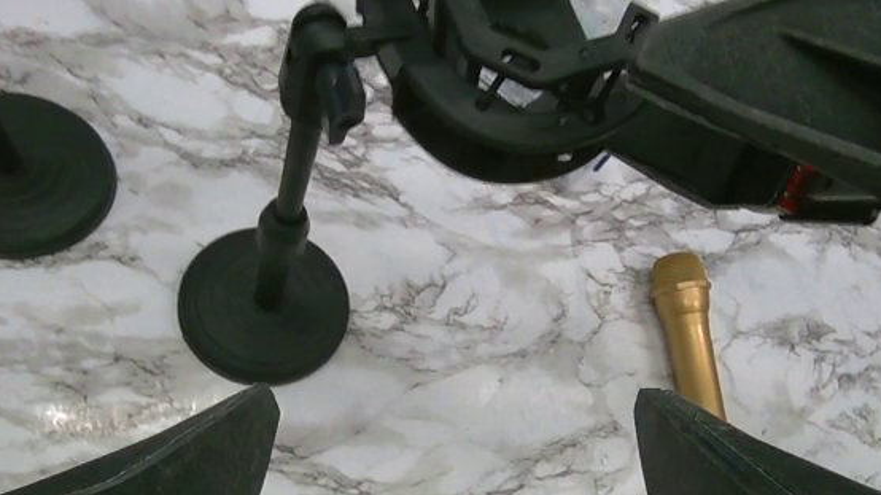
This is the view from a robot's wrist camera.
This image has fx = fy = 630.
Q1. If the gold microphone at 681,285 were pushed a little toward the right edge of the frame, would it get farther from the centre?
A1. yes

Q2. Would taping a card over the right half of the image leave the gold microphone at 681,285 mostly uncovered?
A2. no

